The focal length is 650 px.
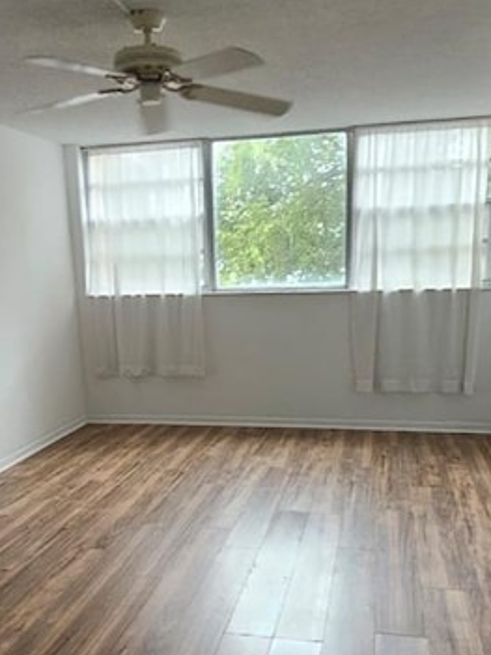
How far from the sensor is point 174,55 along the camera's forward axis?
254 cm

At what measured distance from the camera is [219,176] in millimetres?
5132

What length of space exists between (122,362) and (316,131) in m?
2.32

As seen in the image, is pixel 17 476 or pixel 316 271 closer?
pixel 17 476

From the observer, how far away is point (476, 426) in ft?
16.0

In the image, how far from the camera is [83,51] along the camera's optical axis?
309cm

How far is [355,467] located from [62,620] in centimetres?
231

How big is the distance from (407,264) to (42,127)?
8.89 feet

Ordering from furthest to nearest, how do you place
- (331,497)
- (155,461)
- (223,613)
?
1. (155,461)
2. (331,497)
3. (223,613)

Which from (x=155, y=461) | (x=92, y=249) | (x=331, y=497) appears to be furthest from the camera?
(x=92, y=249)

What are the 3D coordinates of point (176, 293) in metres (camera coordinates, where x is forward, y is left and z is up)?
(5.18, 0.55, 0.21)

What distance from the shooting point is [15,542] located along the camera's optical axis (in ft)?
10.3

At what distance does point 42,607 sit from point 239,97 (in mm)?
2230

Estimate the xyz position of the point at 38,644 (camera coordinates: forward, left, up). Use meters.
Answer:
(2.20, 0.75, -1.17)

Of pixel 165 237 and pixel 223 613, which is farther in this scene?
pixel 165 237

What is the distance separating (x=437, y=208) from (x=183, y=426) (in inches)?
100

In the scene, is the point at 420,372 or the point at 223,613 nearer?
the point at 223,613

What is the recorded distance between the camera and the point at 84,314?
5.41m

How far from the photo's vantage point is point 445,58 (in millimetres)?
3367

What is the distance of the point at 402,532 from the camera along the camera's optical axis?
3129mm

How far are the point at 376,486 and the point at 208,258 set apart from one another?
228 cm

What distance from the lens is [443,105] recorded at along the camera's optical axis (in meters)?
4.33

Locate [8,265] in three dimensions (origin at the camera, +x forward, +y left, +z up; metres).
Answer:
(4.52, 1.63, 0.38)
